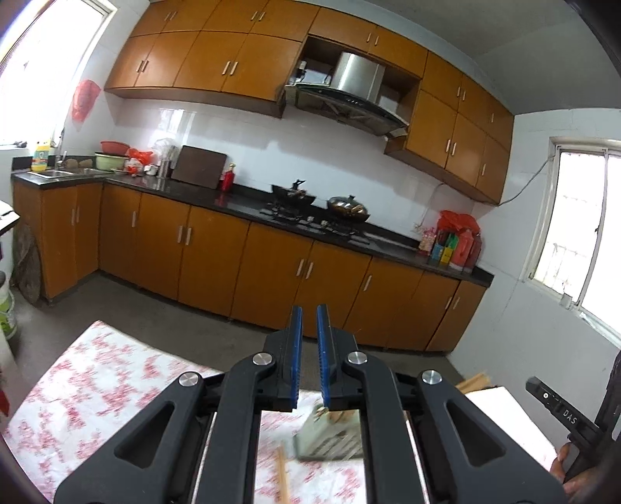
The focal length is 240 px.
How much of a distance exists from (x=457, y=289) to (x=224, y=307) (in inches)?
64.97

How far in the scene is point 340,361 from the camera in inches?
3.03

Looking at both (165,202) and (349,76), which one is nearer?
(165,202)

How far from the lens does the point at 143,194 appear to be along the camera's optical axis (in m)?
1.166

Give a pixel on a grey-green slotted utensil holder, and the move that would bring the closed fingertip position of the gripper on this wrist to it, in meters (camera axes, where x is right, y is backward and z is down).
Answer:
(330,437), offset (0.026, -0.105, 0.202)

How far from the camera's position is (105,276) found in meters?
1.309

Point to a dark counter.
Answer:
(240,201)

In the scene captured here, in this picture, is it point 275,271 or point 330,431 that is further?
point 275,271

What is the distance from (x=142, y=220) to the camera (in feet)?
3.968

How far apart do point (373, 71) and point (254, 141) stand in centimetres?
104.0

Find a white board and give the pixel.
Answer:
[504,418]

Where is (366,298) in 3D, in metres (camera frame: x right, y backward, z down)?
(0.362, -1.481, 0.296)

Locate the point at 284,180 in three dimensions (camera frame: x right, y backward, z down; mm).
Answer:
(-195, -1768, -546)

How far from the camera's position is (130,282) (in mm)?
1326

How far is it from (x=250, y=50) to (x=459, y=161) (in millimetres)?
1705

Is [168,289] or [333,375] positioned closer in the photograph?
[333,375]

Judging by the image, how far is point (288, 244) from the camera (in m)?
1.338

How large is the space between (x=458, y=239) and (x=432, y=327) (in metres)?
0.743

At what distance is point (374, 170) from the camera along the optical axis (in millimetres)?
1805

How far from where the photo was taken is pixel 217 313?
4.716ft

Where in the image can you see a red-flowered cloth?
(97,368)
